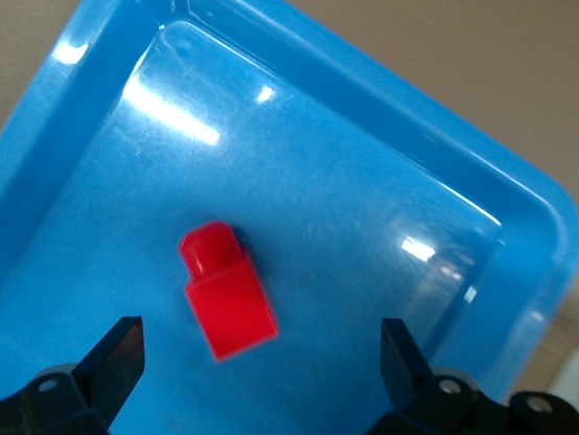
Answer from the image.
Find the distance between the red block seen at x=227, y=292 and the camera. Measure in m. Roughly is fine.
around 0.18 m

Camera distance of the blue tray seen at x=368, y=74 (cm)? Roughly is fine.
around 18 cm

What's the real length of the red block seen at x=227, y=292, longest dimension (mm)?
around 60 mm

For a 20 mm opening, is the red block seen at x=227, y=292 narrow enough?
no

